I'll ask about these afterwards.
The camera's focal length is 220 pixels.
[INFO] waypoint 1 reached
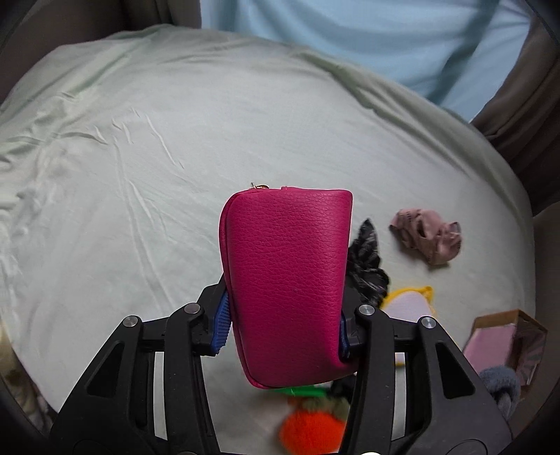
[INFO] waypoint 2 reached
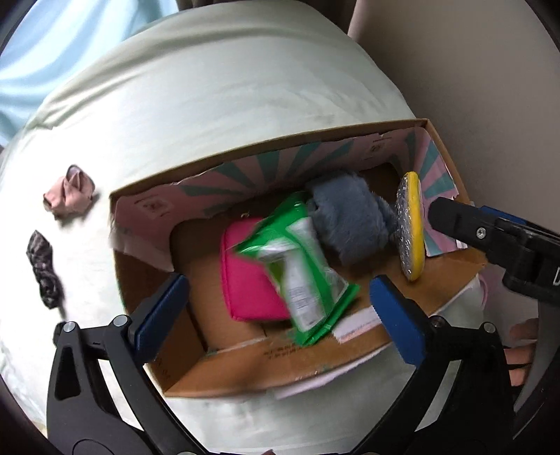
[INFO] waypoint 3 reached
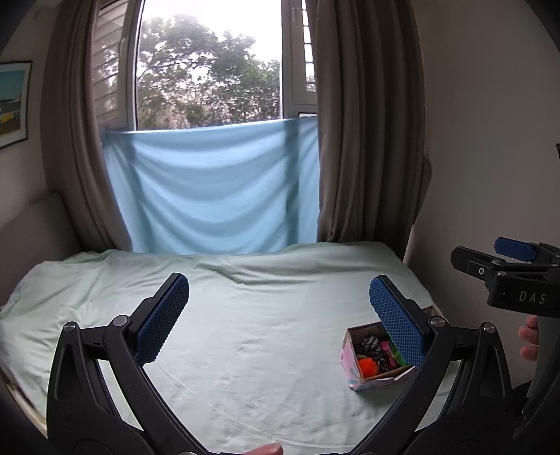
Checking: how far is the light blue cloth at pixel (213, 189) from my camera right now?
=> 110.3 cm.
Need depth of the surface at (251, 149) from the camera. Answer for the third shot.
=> 104.6 cm.
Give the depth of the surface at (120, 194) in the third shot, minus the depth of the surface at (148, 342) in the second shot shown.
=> 96.1 cm.
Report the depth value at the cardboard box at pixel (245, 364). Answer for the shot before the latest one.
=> 14.4 cm.
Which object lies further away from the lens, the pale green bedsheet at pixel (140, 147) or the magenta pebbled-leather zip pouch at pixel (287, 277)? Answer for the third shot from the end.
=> The pale green bedsheet.
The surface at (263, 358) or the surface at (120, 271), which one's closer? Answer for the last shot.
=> The surface at (263, 358).
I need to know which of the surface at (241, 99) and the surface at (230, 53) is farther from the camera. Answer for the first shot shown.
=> The surface at (230, 53).
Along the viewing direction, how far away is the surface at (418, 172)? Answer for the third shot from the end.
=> 33.5 cm.
